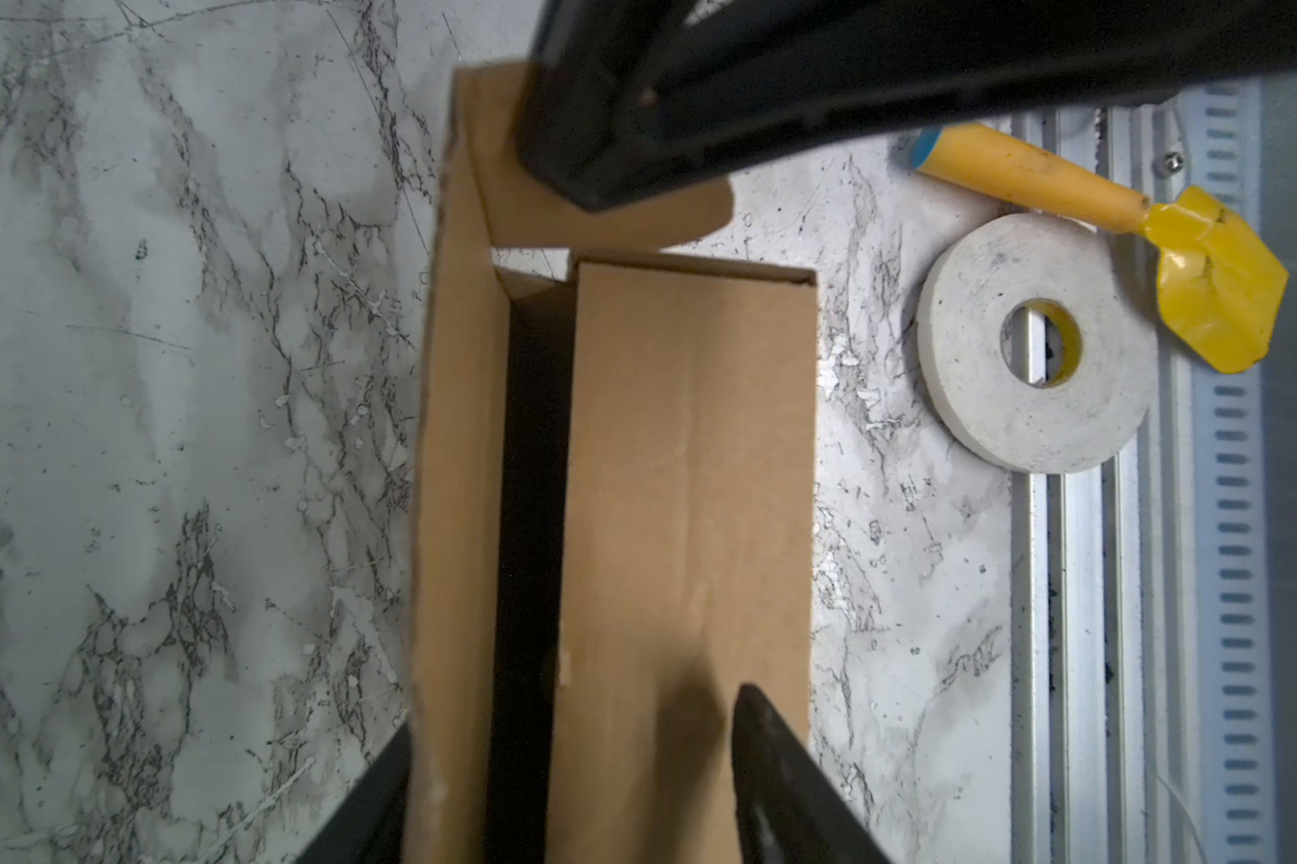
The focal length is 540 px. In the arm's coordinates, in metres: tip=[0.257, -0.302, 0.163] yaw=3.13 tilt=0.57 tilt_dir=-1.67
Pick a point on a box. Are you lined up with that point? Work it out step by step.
Box: at (619, 411)
Going straight down, the gripper lands at: (587, 722)
Gap right in the image ≈ 0.006 m
Gap up in the image ≈ 0.050 m
Image right, in the arm's axes = (cos(yaw), sin(yaw)) = (cos(3.13), sin(3.13)) = (-1.000, 0.012)
Image up, in the arm's axes = (-sin(yaw), cos(yaw)) = (-0.012, -1.000)
Move = gap right * image right + gap up * image up = 0.006 * (-1.000, 0.012) + 0.050 * (-0.012, -1.000) = (-0.007, -0.050) m
Goal = tip + move = (0.257, -0.302) + (-0.007, -0.050) = (0.250, -0.352) m
Distance to move = sqrt((-0.007)^2 + (-0.050)^2) = 0.050 m
Lined up (within 0.02 m)? 0.050 >= 0.02, so no
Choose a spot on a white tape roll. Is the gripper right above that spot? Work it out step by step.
White tape roll: at (1032, 257)
Going straight down, the gripper lands at: (587, 722)
Gap right in the image ≈ 0.227 m
Gap up in the image ≈ 0.137 m
Image right, in the arm's axes = (cos(yaw), sin(yaw)) = (cos(3.13), sin(3.13)) = (-1.000, 0.012)
Image up, in the arm's axes = (-sin(yaw), cos(yaw)) = (-0.012, -1.000)
Move = gap right * image right + gap up * image up = 0.227 * (-1.000, 0.012) + 0.137 * (-0.012, -1.000) = (-0.229, -0.134) m
Goal = tip + move = (0.257, -0.302) + (-0.229, -0.134) = (0.028, -0.436) m
Distance to move = sqrt((-0.229)^2 + (-0.134)^2) = 0.265 m
Lined up (within 0.02 m)? 0.265 >= 0.02, so no
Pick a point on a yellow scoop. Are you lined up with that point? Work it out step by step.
Yellow scoop: at (1220, 270)
Going straight down, the gripper lands at: (587, 722)
Gap right in the image ≈ 0.305 m
Gap up in the image ≈ 0.127 m
Image right, in the arm's axes = (cos(yaw), sin(yaw)) = (cos(3.13), sin(3.13)) = (-1.000, 0.012)
Image up, in the arm's axes = (-sin(yaw), cos(yaw)) = (-0.012, -1.000)
Move = gap right * image right + gap up * image up = 0.305 * (-1.000, 0.012) + 0.127 * (-0.012, -1.000) = (-0.307, -0.123) m
Goal = tip + move = (0.257, -0.302) + (-0.307, -0.123) = (-0.050, -0.425) m
Distance to move = sqrt((-0.307)^2 + (-0.123)^2) = 0.331 m
Lined up (within 0.02 m)? 0.331 >= 0.02, so no
